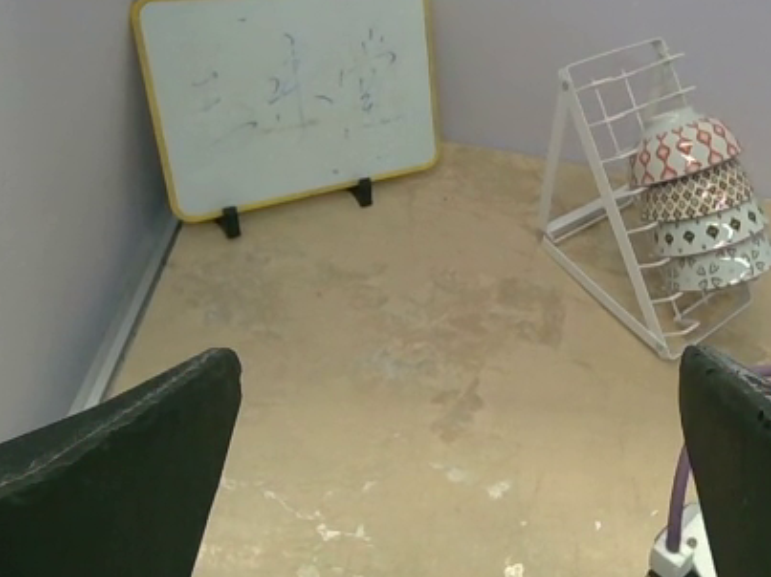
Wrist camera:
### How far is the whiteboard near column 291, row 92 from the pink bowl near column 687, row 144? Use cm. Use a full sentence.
distance from the whiteboard near column 291, row 92 to the pink bowl near column 687, row 144 is roughly 39.1 cm

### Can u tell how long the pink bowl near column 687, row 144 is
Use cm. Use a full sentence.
Judging from the image, the pink bowl near column 687, row 144 is about 9.3 cm long.

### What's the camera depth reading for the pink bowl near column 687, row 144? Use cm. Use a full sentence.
The camera's distance to the pink bowl near column 687, row 144 comes out to 69.5 cm.

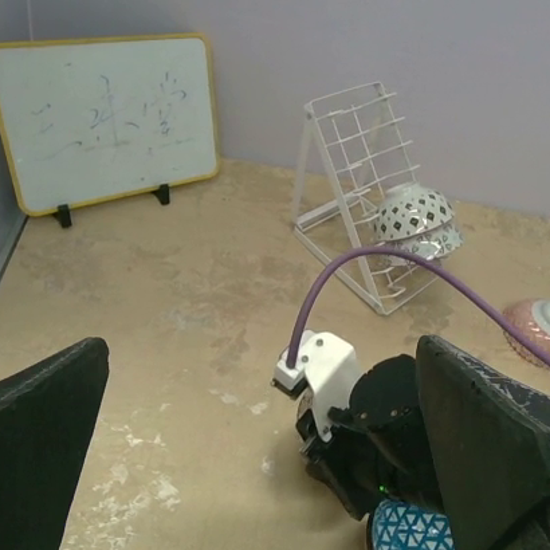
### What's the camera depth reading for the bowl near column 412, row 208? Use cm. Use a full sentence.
The camera's distance to the bowl near column 412, row 208 comes out to 68.1 cm.

